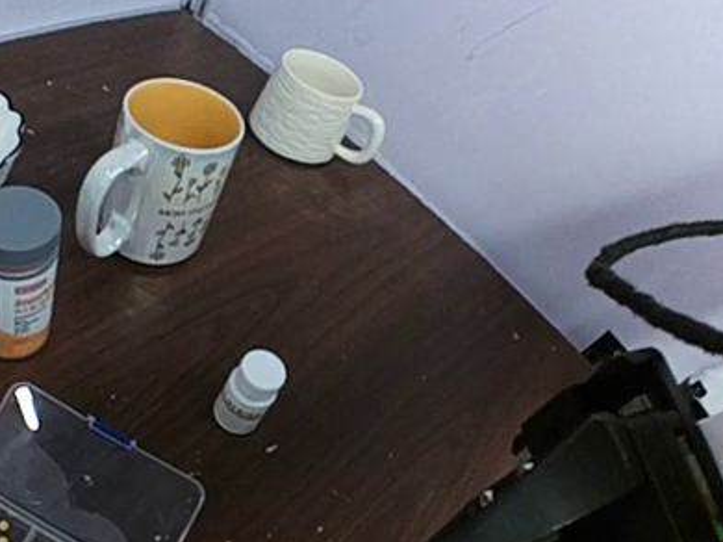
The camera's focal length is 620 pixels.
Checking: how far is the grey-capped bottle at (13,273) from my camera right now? It's 31.5 centimetres away.
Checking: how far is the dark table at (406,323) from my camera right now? It's 55.2 centimetres away.
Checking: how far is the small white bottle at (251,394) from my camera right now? It's 38.6 centimetres away.
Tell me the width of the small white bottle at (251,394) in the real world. 3.1 centimetres wide.
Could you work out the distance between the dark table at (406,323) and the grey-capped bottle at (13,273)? 34.4 centimetres or so.
